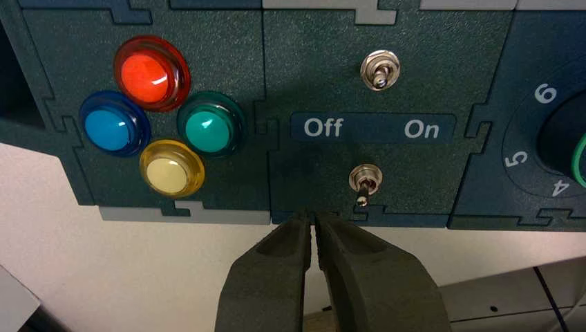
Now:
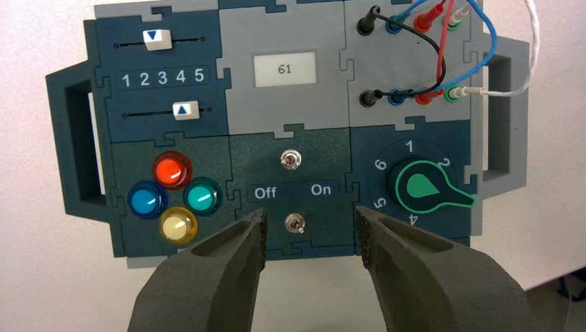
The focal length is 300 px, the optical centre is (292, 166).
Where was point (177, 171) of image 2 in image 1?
[162, 78]
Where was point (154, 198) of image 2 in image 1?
[125, 124]
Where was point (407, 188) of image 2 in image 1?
out of view
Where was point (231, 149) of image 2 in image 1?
[265, 39]
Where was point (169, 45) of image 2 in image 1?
out of view
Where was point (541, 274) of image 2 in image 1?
out of view
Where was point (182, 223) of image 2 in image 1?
[179, 169]
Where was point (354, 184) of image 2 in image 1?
[484, 124]
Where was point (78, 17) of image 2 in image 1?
out of view
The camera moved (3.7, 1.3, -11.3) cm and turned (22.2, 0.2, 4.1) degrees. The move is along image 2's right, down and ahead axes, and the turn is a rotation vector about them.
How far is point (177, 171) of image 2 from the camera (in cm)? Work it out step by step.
Match in image 1: (162, 78)
Lens distortion: small
With the camera's turn undone = (162, 78) rotated by (-22.2, -0.2, -4.1) degrees = (163, 206)
Parallax in y = 206 - 171 = 35 px
Pixels from centre = 206 - 166 = 40 px
Depth = (focal length * move down - pixels from centre * move ahead) / parallax = (300 * 1.3 - 40 * (-11.3)) / 35 = (390 - (-452)) / 35 = 842 / 35 = 24.1 cm
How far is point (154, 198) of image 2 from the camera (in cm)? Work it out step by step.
Match in image 1: (125, 124)
Lens distortion: small
With the camera's turn undone = (125, 124) rotated by (-22.2, -0.2, -4.1) degrees = (120, 255)
Parallax in y = 255 - 198 = 57 px
Pixels from centre = 255 - 166 = 89 px
Depth = (focal length * move down - pixels from centre * move ahead) / parallax = (300 * 1.3 - 89 * (-11.3)) / 57 = (390 - (-1005.7)) / 57 = 1395.7 / 57 = 24.5 cm
